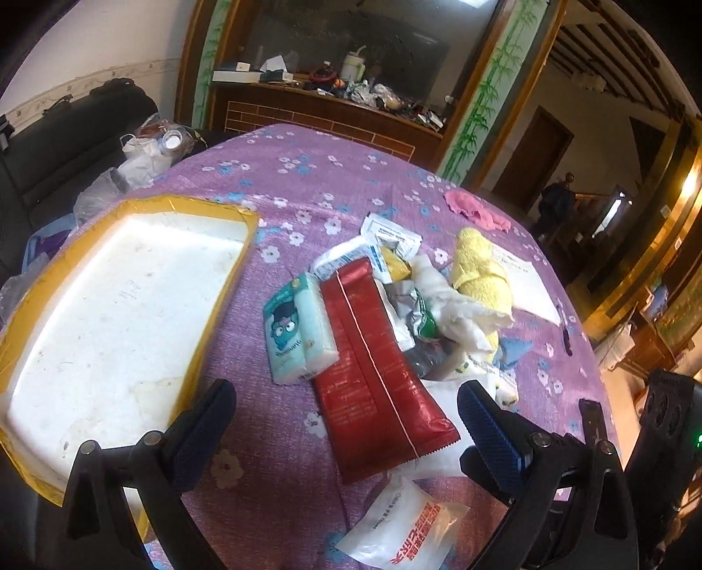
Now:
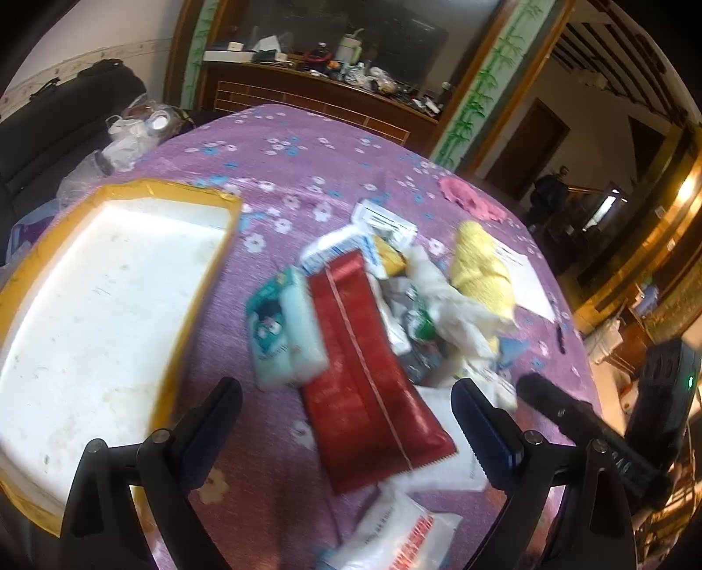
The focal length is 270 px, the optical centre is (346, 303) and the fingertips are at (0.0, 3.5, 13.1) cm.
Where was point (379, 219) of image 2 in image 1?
[386, 231]
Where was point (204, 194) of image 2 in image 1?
[223, 209]
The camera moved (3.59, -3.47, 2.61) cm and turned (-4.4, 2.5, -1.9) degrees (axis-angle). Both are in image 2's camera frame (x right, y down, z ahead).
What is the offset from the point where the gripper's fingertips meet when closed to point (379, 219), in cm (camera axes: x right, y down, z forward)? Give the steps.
Same point in image 1: (386, 231)
Lens distortion: too large to triangulate
Depth ≈ 33.9 cm
Right of the camera ≈ 4.3 cm
Down from the camera ≈ -10.9 cm
From the fingertips = (right, down, depth) - fingertips = (4.3, -10.9, 33.9) - (0.0, 3.5, 13.1) = (4.3, -14.4, 20.8) cm
Would closing now pinch that exact spot? no
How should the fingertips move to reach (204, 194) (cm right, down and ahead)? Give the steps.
Same point in image 1: (223, 209)
Lens distortion: too large to triangulate
Depth ≈ 22.0 cm
Right of the camera ≈ -13.7 cm
Down from the camera ≈ -10.5 cm
From the fingertips = (right, down, depth) - fingertips = (-13.7, -10.5, 22.0) - (0.0, 3.5, 13.1) = (-13.7, -14.0, 8.9) cm
Would closing now pinch that exact spot? no
